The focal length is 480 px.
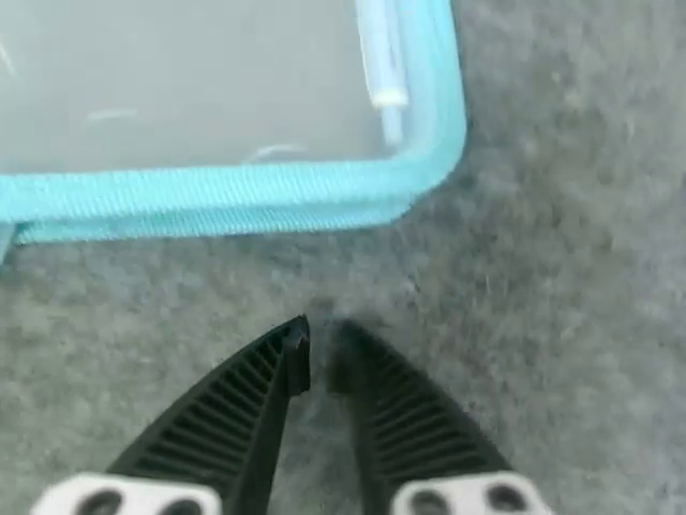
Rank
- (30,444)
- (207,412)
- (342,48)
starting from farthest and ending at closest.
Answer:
1. (342,48)
2. (30,444)
3. (207,412)

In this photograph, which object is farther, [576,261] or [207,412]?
[576,261]

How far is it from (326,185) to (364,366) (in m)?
0.04

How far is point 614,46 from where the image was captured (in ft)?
0.55

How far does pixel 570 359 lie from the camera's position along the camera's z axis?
148 millimetres

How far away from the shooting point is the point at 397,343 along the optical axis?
0.14 meters

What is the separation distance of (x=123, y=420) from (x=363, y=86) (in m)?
0.12

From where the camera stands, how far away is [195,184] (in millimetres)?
107

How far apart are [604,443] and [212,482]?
0.12 meters

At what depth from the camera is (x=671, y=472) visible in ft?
0.48

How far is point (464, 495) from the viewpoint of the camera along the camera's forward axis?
7.3 centimetres

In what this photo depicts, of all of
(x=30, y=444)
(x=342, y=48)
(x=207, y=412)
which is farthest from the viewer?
(x=342, y=48)

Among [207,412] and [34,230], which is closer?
[207,412]

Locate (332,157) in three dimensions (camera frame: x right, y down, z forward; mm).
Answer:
(-6, -31, 147)

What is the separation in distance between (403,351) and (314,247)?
0.04 m

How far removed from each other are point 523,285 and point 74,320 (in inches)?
5.12

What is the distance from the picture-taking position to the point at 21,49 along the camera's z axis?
0.14m

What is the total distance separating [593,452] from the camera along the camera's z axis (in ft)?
0.48

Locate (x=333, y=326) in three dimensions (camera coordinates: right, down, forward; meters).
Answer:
(-0.006, 0.020, 0.140)

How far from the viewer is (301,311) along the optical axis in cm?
14.0

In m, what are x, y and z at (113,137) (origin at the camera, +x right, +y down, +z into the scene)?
(-0.069, -0.035, 0.140)

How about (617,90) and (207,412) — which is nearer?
(207,412)

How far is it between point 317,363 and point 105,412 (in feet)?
0.19
